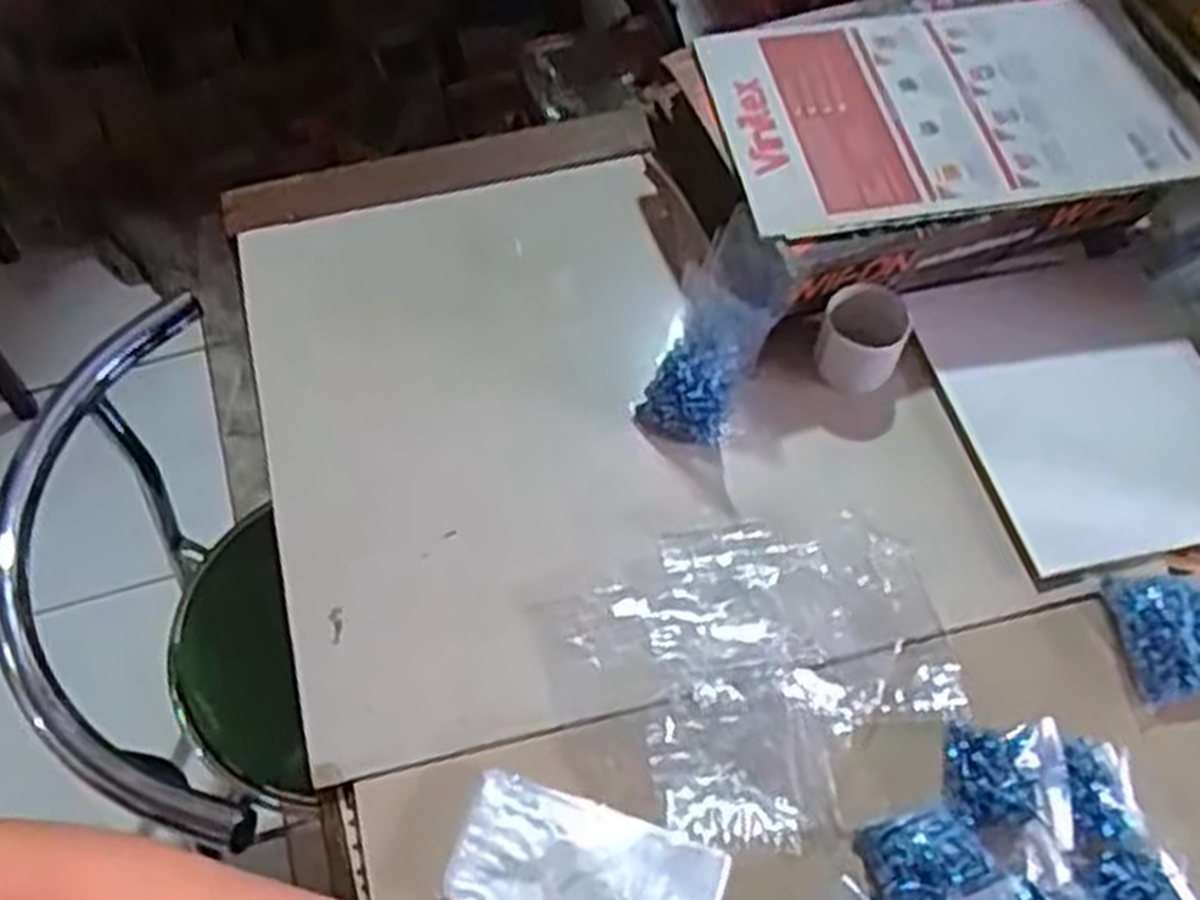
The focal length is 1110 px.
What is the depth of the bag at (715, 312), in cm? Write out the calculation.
Edges: (753, 221), (644, 432)
True span ≈ 16.8 cm
Span in pixels = √((753 - 644)² + (432 - 221)²) = 237 px
Distance from the camera = focal length · true span / span in pixels = 1110 · 16.8 / 237 = 78.7 cm
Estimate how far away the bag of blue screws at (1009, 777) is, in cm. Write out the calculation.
Edges: (1055, 725), (1055, 843)
True span ≈ 7.0 cm
Span in pixels = 843 - 725 = 118 px
Distance from the camera = focal length · true span / span in pixels = 1110 · 7.0 / 118 = 65.8 cm
